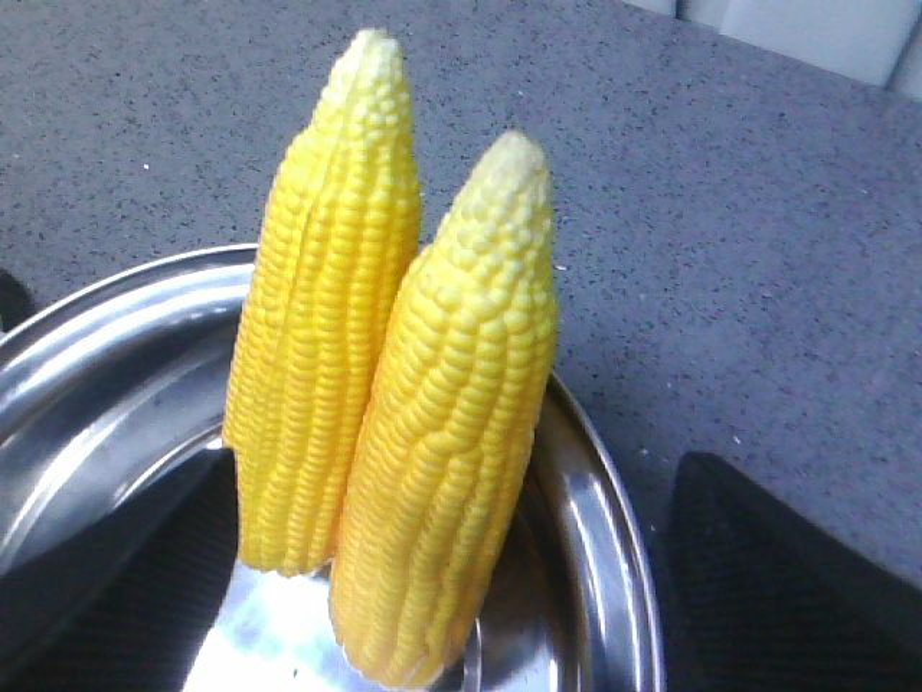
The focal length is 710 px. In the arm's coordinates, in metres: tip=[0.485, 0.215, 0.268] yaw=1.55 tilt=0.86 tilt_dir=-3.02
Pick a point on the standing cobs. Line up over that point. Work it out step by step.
Standing cobs: at (447, 433)
Spot straight below the gripper: (520, 604)
Gap right in the image: about -0.011 m
Gap up in the image: about 0.028 m
Image right, in the arm's axes = (cos(yaw), sin(yaw)) = (cos(1.55), sin(1.55)) = (0.021, 1.000)
Image up, in the arm's axes = (-sin(yaw), cos(yaw)) = (-1.000, 0.021)
Move = gap right * image right + gap up * image up = -0.011 * (0.021, 1.000) + 0.028 * (-1.000, 0.021) = (-0.028, -0.010) m
New position = tip + move = (0.485, 0.215) + (-0.028, -0.010) = (0.457, 0.205) m
Distance to move = sqrt((-0.028)^2 + (-0.010)^2) = 0.030 m
Lined up before the move (within 0.02 m)? 0.030 >= 0.02, so no
